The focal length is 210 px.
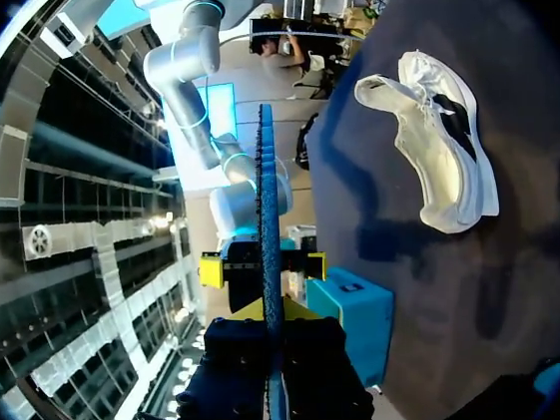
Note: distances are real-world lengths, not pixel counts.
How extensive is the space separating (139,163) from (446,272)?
20.077ft

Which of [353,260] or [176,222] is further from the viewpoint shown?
[176,222]

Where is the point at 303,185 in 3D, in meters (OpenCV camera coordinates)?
(0.285, -0.297, 2.498)

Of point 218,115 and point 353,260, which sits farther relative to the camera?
point 218,115

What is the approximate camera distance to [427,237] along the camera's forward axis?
317 mm

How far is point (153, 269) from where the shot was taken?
511.9 centimetres

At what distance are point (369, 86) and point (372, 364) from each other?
1.955 feet

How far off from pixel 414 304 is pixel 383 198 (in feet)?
0.841

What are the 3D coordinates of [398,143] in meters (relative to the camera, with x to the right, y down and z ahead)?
(0.152, -0.086, 0.230)

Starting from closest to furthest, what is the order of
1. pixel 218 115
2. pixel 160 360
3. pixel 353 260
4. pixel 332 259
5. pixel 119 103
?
pixel 353 260 < pixel 332 259 < pixel 218 115 < pixel 119 103 < pixel 160 360

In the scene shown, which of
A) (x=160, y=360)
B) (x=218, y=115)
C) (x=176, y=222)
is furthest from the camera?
(x=176, y=222)

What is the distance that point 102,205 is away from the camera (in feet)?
11.771

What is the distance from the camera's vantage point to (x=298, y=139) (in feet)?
6.636

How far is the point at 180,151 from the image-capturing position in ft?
5.928

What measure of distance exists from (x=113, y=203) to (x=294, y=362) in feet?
18.496

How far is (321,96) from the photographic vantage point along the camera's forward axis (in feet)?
6.874

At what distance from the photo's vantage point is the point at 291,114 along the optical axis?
221.5 cm

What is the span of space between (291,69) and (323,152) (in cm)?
167.4

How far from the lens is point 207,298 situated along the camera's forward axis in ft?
8.545

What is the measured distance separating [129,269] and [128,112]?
4.121 m

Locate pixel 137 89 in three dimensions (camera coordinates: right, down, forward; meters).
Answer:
(-3.769, -3.266, 3.983)

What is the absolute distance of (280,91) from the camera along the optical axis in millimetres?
2092

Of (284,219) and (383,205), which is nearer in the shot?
(383,205)
